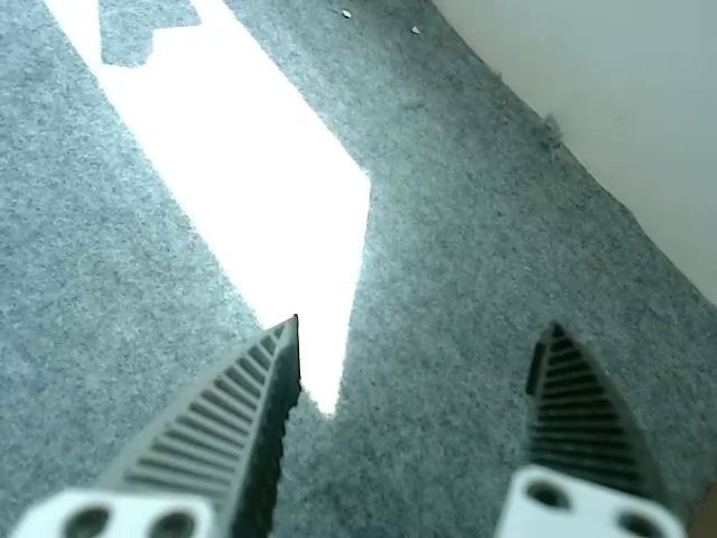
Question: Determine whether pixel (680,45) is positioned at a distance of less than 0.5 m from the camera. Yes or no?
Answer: yes

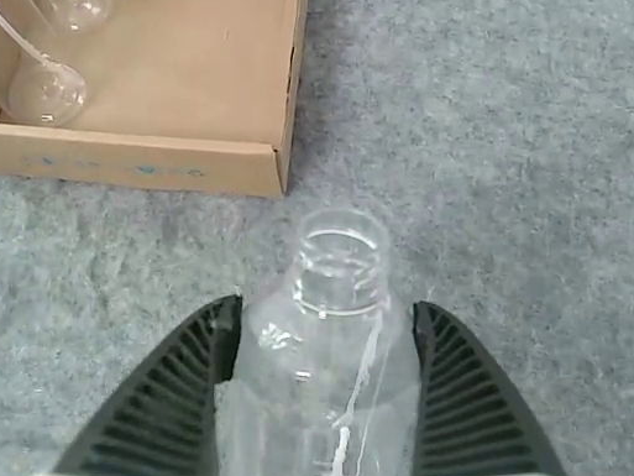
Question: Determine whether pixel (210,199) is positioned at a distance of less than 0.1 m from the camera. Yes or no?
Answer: no

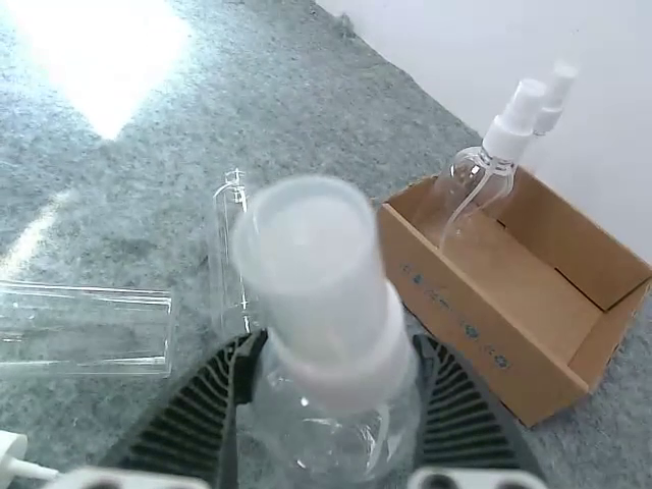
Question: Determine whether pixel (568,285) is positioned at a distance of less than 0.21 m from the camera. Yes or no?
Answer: no

